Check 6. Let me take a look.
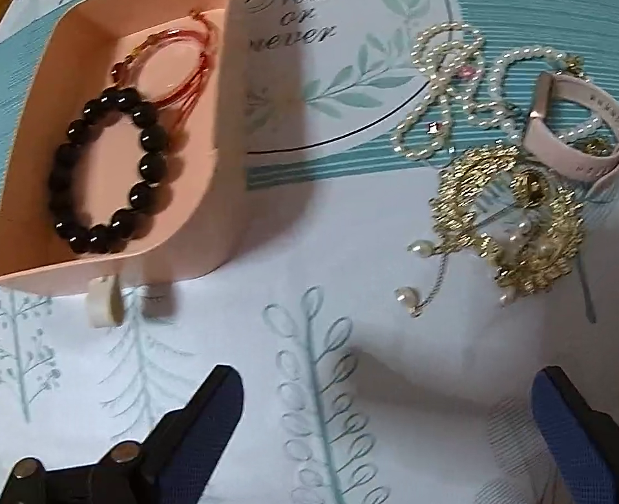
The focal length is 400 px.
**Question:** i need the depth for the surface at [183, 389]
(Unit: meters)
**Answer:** ~0.171 metres.

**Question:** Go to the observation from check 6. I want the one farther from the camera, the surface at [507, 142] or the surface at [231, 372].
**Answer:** The surface at [507, 142].

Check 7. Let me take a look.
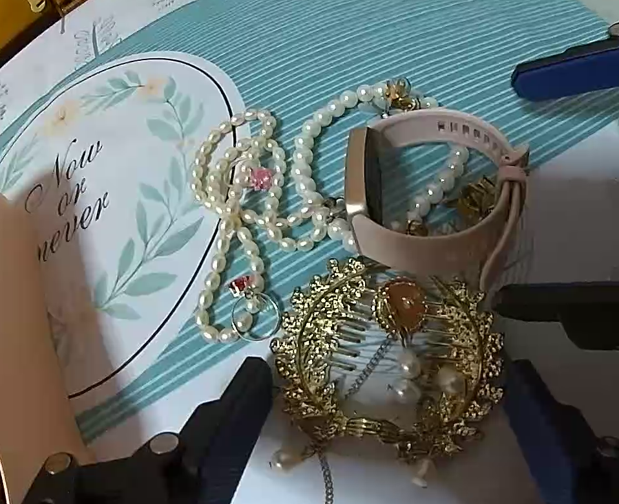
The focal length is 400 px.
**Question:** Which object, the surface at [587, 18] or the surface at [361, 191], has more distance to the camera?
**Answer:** The surface at [587, 18].

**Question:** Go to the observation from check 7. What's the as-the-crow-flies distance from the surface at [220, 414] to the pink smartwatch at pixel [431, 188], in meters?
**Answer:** ~0.105 metres.

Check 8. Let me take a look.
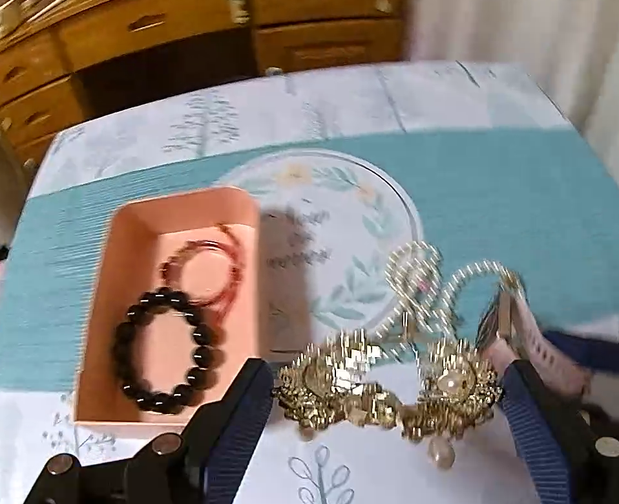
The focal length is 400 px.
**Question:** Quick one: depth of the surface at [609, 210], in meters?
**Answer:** ~0.306 metres.

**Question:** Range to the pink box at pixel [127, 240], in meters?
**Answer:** ~0.311 metres.

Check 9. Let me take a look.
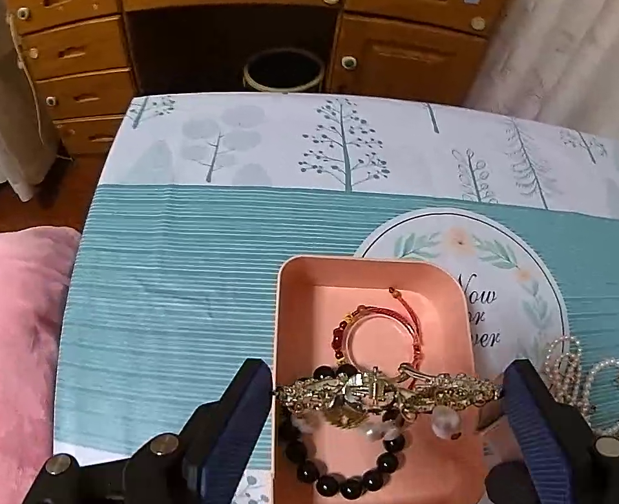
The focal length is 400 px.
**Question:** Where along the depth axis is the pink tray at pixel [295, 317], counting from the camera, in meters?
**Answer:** ~0.282 metres.

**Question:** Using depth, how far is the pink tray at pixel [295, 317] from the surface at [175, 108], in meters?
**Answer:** ~0.272 metres.

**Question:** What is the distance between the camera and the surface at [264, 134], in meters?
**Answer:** ~0.383 metres.

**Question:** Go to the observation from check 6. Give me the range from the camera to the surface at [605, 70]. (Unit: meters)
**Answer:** ~0.176 metres.

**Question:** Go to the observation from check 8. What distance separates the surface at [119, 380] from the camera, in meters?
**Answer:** ~0.259 metres.

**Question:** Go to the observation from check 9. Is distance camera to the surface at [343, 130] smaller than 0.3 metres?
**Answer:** No.

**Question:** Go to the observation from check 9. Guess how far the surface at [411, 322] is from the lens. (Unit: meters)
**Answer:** ~0.292 metres.

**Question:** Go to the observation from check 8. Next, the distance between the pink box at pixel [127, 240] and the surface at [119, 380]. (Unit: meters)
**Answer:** ~0.114 metres.

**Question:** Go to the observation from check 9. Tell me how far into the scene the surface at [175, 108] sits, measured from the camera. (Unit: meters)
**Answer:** ~0.399 metres.

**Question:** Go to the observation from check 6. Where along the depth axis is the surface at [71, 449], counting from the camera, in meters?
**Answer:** ~0.172 metres.

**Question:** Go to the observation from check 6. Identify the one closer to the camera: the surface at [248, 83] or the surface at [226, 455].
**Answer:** The surface at [226, 455].

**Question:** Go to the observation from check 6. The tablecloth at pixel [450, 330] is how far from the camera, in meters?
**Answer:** ~0.159 metres.

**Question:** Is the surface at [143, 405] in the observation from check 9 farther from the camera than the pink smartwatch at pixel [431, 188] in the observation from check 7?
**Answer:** Yes.

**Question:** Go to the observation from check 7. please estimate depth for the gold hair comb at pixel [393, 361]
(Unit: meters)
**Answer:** ~0.122 metres.

